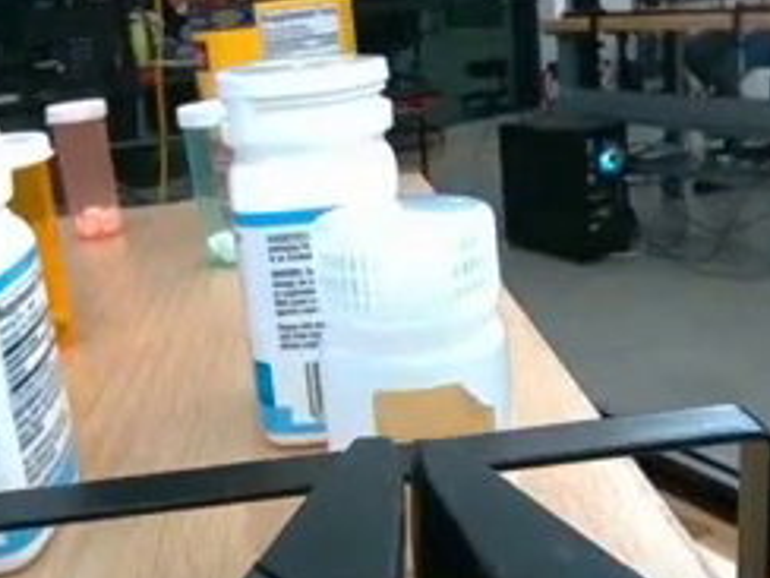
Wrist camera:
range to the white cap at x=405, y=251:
7.5 inches.
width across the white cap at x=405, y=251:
0.9 inches.
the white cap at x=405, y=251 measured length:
1.4 inches.
